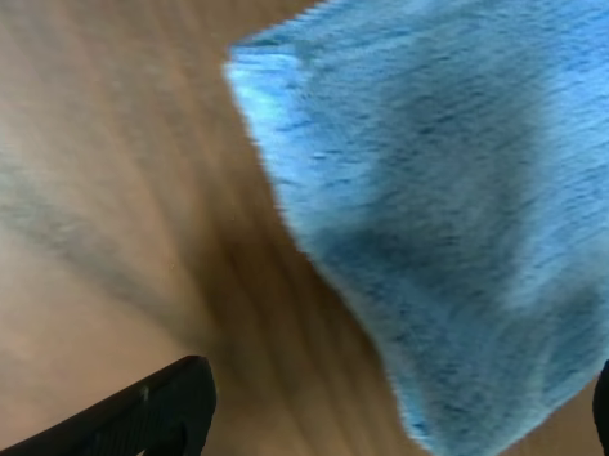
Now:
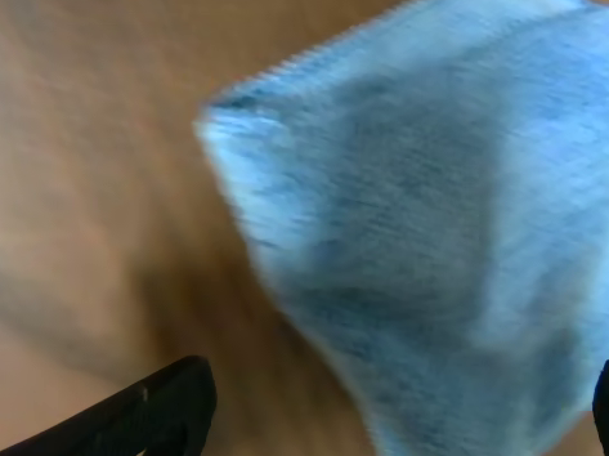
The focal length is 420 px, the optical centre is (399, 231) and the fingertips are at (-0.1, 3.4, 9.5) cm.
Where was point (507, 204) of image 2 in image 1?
[524, 156]
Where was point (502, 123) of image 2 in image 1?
[519, 72]
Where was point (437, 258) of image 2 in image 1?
[452, 207]
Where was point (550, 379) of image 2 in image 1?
[568, 338]
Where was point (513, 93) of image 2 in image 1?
[531, 41]
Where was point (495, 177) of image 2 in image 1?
[510, 127]
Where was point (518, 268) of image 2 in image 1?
[536, 222]
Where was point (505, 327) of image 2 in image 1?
[522, 281]
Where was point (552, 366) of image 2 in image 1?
[571, 325]
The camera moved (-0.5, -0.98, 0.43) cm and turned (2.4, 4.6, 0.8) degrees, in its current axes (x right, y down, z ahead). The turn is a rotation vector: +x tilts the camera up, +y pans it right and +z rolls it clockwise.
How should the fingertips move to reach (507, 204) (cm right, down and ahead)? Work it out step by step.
Match in image 1: (524, 156)
Lens distortion: small
With the camera's turn undone = (524, 156) rotated by (-2.4, -4.6, -0.8) degrees = (486, 174)
Shift in y = 174 - 204 = -30 px
Pixels from centre = 174 - 231 = -57 px
Depth = (focal length * move down - pixels from centre * move ahead) / shift = (420 * (-0.98) - (-57) * 0.43) / (-30) = (-411.6 - (-24.51)) / (-30) = -387.09 / (-30) = 12.9 cm
Right of the camera = (x - centre x) * depth / focal length = (507 - 399) * 12.9 / 420 = 3.3 cm
Down from the camera = (y - centre y) * depth / focal length = (204 - 231) * 12.9 / 420 = -0.8 cm
Offset = (right, down, depth) - fingertips = (3.3, -0.8, 12.9) - (-0.1, 3.4, 9.5) = (3.4, -4.2, 3.4) cm
Is that point where the fingertips would close? no
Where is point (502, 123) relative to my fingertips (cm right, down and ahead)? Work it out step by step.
Match in image 1: (519, 72)
Lens distortion: small
With the camera's turn undone = (519, 72) rotated by (-2.4, -4.6, -0.8) degrees = (480, 93)
Shift in y = 93 - 123 = -30 px
Pixels from centre = 93 - 231 = -138 px
Depth = (focal length * move down - pixels from centre * move ahead) / shift = (420 * (-0.98) - (-138) * 0.43) / (-30) = (-411.6 - (-59.34)) / (-30) = -352.26 / (-30) = 11.7 cm
Right of the camera = (x - centre x) * depth / focal length = (502 - 399) * 11.7 / 420 = 2.9 cm
Down from the camera = (y - centre y) * depth / focal length = (123 - 231) * 11.7 / 420 = -3.0 cm
Offset = (right, down, depth) - fingertips = (2.9, -3.0, 11.7) - (-0.1, 3.4, 9.5) = (3.0, -6.4, 2.2) cm
Is that point where the fingertips would close? no
